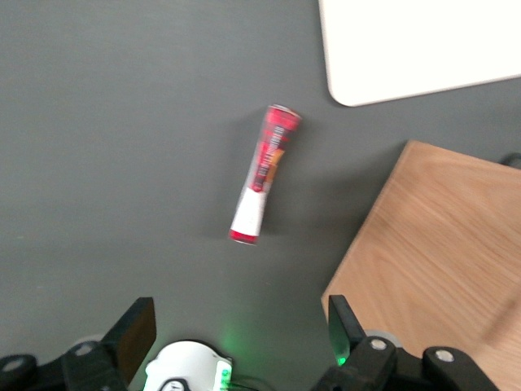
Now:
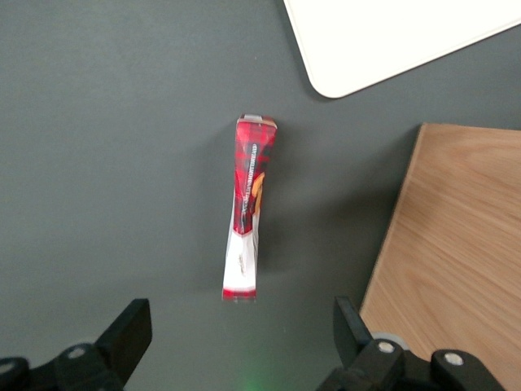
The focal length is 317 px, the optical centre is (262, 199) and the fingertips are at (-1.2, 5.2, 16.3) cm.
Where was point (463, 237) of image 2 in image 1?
[415, 226]
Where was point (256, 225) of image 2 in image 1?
[267, 189]
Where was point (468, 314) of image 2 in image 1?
[406, 279]
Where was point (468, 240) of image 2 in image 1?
[418, 228]
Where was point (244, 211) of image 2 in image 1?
[262, 174]
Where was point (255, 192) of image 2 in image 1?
[273, 162]
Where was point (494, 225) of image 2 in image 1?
[436, 218]
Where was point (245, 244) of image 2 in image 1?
[257, 200]
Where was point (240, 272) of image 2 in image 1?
[248, 219]
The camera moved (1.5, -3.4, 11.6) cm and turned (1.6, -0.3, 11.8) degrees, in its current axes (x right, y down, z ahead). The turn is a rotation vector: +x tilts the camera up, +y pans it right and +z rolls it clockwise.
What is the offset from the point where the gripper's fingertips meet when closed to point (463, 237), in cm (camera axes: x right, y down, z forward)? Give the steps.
Match in image 1: (415, 226)
Lens distortion: small
Without the rotation = (415, 226) rotated by (-1.6, 0.3, -11.8) degrees = (420, 203)
Parallax in x = 420 − 463 = -43 px
Pixels from centre = 420 − 262 = 158 px
Depth = (focal length × move right − pixels from centre × move ahead) / parallax = (317 × 1.5 − 158 × 11.6) / (-43) = (475.5 − 1832.8) / (-43) = -1357.3 / (-43) = 31.6 cm
Right of the camera ≈ 20.2 cm
Down from the camera ≈ 3.8 cm
Offset = (right, down, depth) − fingertips = (20.2, 3.8, 31.6) − (-1.2, 5.2, 16.3) = (21.4, -1.4, 15.3) cm
Between the fingers? no
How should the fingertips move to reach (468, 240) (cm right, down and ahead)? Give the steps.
Match in image 1: (418, 228)
Lens distortion: small
Without the rotation = (418, 228) rotated by (-1.6, 0.3, -11.8) degrees = (424, 204)
Parallax in x = 424 − 468 = -44 px
Pixels from centre = 424 − 262 = 162 px
Depth = (focal length × move right − pixels from centre × move ahead) / parallax = (317 × 1.5 − 162 × 11.6) / (-44) = (475.5 − 1879.2) / (-44) = -1403.7 / (-44) = 31.9 cm
Right of the camera ≈ 20.9 cm
Down from the camera ≈ 4.2 cm
Offset = (right, down, depth) − fingertips = (20.9, 4.2, 31.9) − (-1.2, 5.2, 16.3) = (22.1, -1.0, 15.6) cm
Between the fingers? no
